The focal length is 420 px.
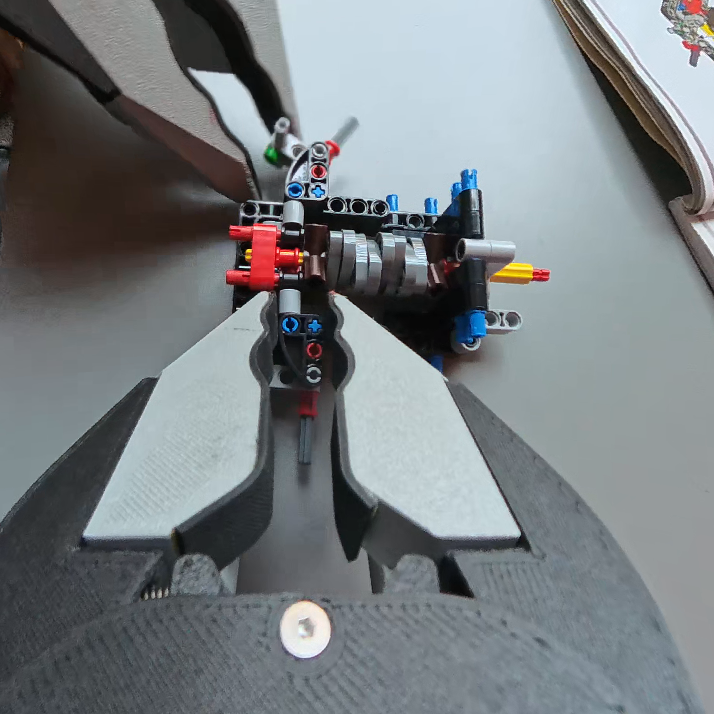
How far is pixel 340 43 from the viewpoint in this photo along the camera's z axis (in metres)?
0.195

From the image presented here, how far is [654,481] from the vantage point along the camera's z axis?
0.575ft

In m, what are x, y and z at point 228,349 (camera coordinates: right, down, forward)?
(-0.033, -0.002, 0.101)

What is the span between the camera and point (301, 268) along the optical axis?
14.1 cm

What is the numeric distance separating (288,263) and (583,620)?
116mm

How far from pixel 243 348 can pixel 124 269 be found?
3.35 inches

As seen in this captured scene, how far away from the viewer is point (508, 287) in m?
0.183

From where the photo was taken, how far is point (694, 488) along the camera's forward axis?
0.178 m

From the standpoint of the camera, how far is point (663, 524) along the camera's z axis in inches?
6.77

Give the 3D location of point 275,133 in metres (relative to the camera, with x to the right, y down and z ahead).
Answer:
(-0.032, -0.084, 0.151)

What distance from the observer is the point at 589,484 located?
6.70 inches

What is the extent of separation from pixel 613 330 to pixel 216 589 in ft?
0.600

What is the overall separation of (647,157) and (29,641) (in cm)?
27.0

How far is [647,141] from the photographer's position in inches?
8.46

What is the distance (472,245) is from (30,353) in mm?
156

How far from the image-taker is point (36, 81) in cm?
15.9

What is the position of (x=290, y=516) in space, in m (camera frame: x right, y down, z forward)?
(-0.025, 0.054, 0.145)
